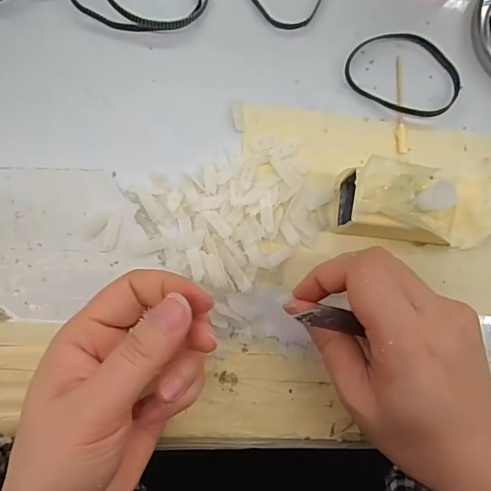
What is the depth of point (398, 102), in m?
0.254
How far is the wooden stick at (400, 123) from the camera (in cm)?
25.8
